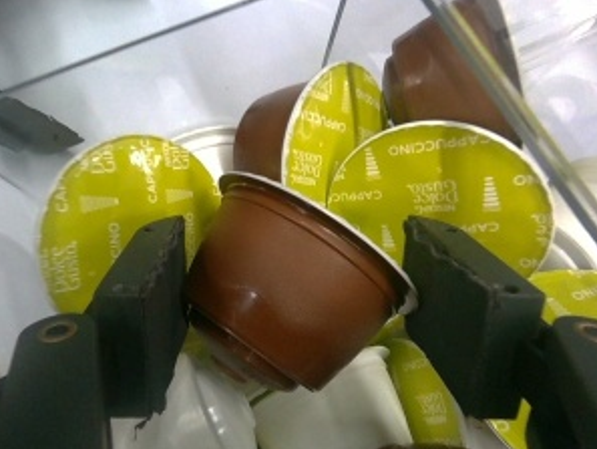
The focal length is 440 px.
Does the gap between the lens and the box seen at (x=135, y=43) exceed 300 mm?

No

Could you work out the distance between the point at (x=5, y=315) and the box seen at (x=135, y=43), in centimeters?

14.0 cm

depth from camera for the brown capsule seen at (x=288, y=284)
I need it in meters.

0.078 m

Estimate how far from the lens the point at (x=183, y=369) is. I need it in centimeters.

8.2 cm

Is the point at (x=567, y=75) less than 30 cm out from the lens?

Yes

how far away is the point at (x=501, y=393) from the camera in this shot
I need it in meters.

0.075 m

